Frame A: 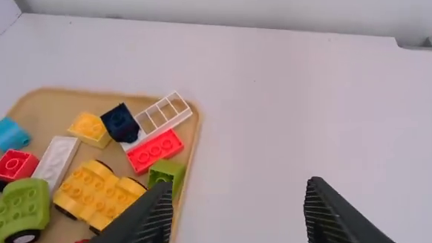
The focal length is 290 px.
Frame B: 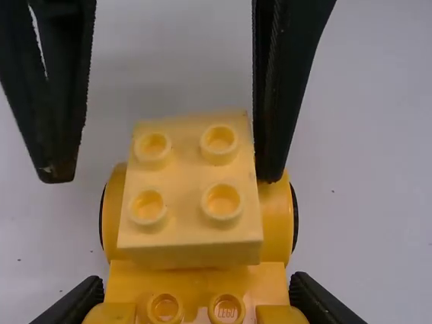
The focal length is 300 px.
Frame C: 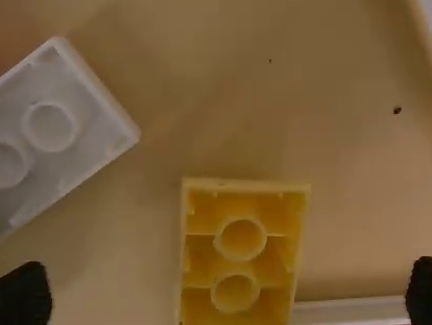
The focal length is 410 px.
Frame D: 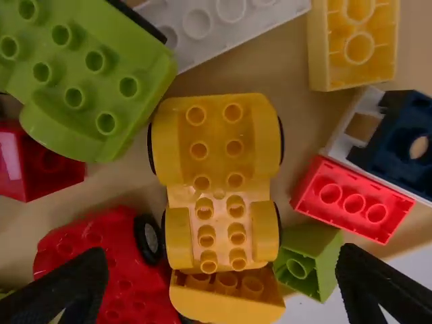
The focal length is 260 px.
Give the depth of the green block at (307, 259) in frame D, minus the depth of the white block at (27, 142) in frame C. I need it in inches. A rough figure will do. 2 inches
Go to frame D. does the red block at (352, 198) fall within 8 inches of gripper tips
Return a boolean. True
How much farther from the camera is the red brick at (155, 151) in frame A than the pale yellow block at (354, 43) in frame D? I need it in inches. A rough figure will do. 9 inches
